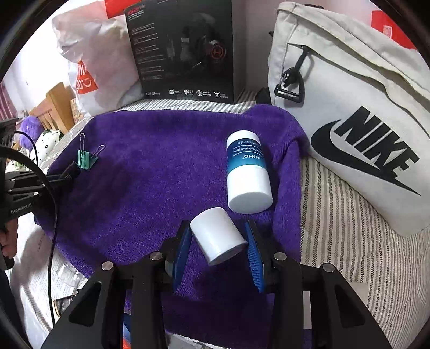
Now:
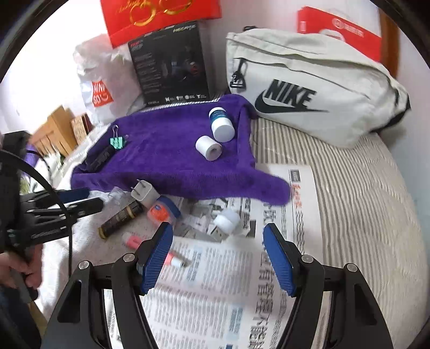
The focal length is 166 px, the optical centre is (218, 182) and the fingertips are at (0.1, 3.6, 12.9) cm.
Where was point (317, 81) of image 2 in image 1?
[422, 138]
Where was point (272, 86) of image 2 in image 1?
[354, 119]
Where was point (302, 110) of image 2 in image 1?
[386, 178]
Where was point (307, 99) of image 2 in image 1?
[403, 165]
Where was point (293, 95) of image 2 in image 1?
[384, 150]
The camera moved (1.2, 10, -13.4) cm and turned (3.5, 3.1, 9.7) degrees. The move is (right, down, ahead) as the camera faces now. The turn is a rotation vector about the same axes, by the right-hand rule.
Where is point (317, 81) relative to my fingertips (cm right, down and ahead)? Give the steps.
In image 1: (422, 138)
Lens distortion: too large to triangulate
Estimated depth ≈ 19.9 cm
Right of the camera ≈ 16.3 cm
Down from the camera ≈ -16.8 cm
From the fingertips = (right, down, depth) - fingertips = (16.3, -16.8, 19.9) - (0.1, 3.6, 12.9) = (16.2, -20.4, 7.0) cm
Between the fingers? no
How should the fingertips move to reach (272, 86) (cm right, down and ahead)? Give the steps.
In image 1: (354, 119)
Lens distortion: too large to triangulate
Estimated depth ≈ 25.1 cm
Right of the camera ≈ 9.8 cm
Down from the camera ≈ -17.3 cm
From the fingertips = (right, down, depth) - fingertips = (9.8, -17.3, 25.1) - (0.1, 3.6, 12.9) = (9.7, -20.9, 12.2) cm
Between the fingers? no
